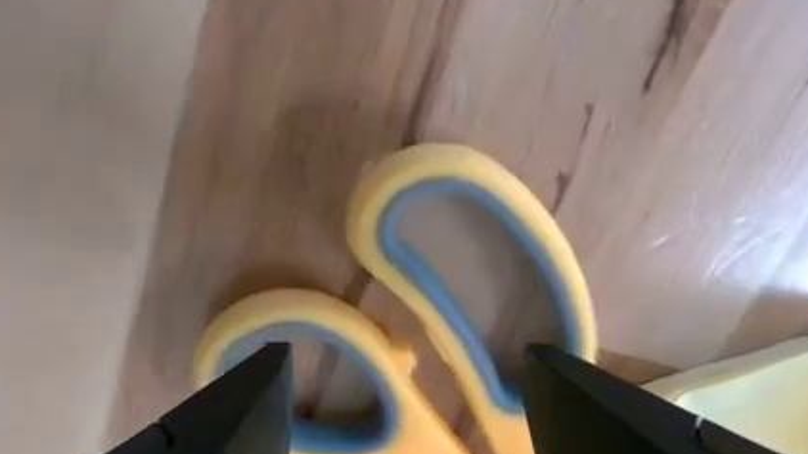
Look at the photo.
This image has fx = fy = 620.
The lateral correction needed for the orange-handled scissors seen at 466,332 is to the right.
Along where the gripper points, the separation between its tips and the orange-handled scissors seen at 466,332 is 0.02 m.
